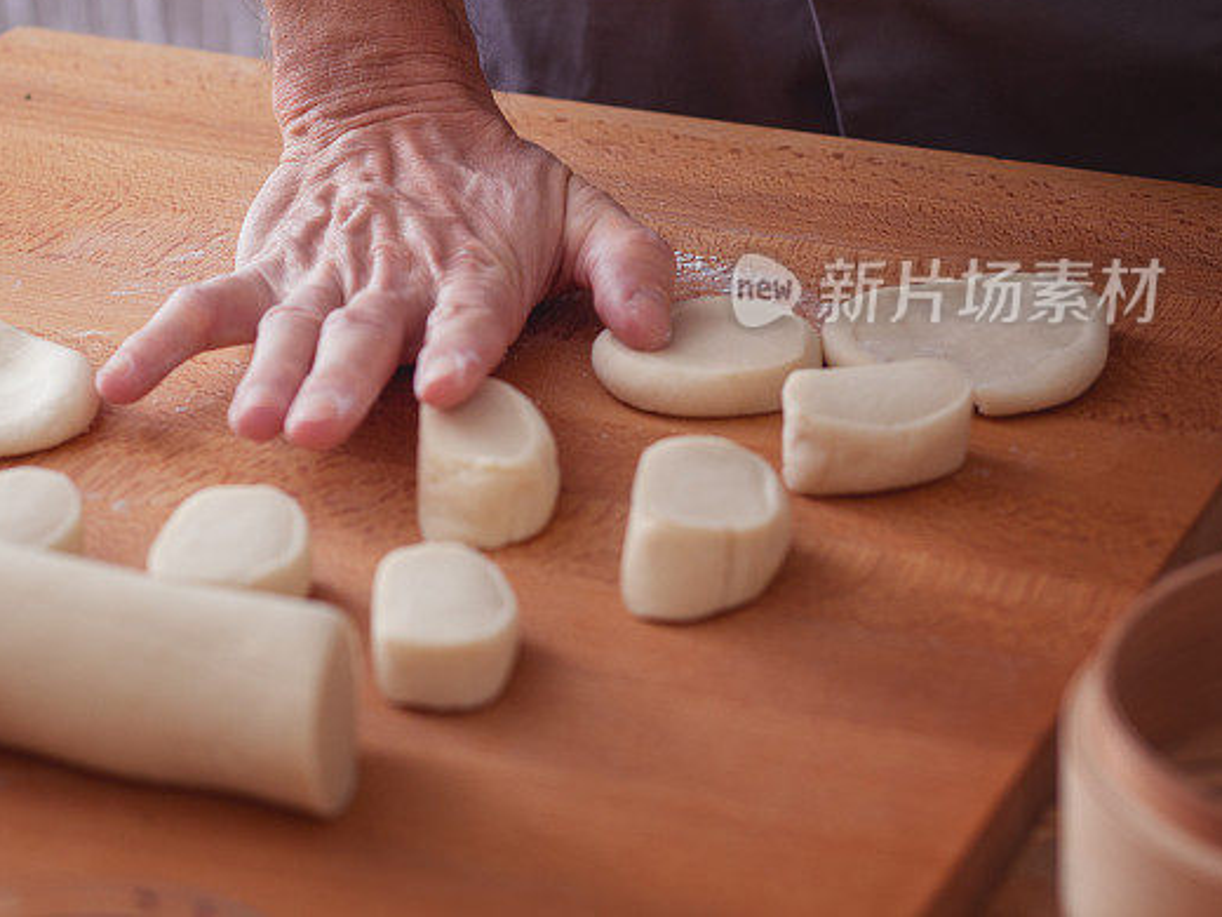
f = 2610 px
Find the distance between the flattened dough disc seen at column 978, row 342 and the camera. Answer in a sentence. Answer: The camera sees the flattened dough disc seen at column 978, row 342 at a depth of 82.8 centimetres.
